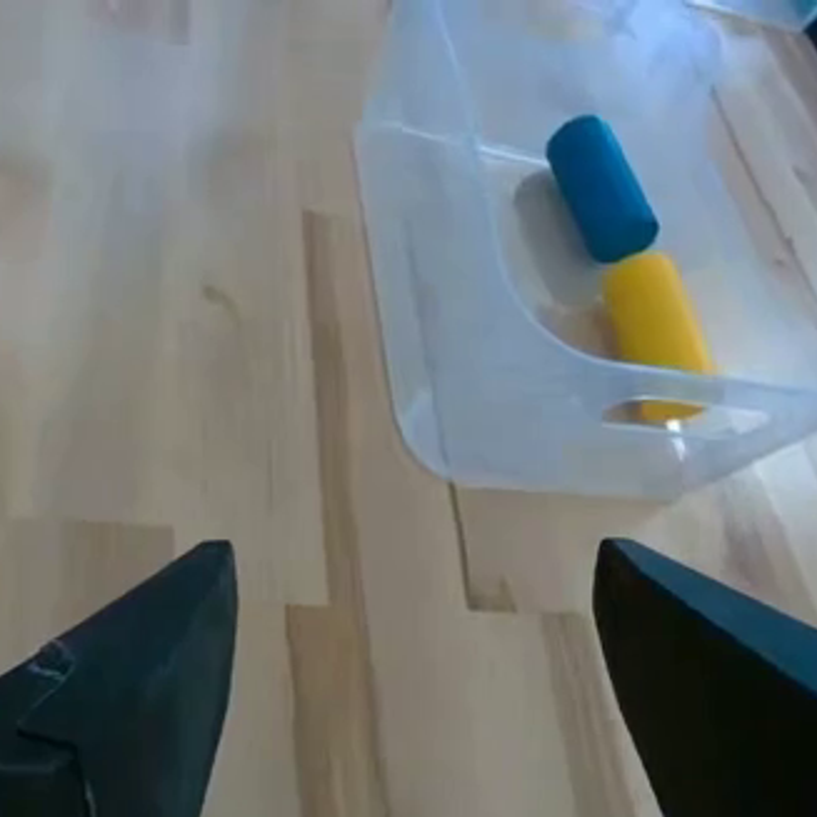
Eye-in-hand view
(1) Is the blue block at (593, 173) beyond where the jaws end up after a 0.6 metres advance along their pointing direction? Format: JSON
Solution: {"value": false}
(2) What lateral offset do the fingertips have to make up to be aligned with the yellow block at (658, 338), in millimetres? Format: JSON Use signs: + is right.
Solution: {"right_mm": 101}
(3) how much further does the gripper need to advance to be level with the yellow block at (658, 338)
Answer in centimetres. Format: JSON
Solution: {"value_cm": 20.7}
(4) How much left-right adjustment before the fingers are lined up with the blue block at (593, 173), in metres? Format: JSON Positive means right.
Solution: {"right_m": 0.086}
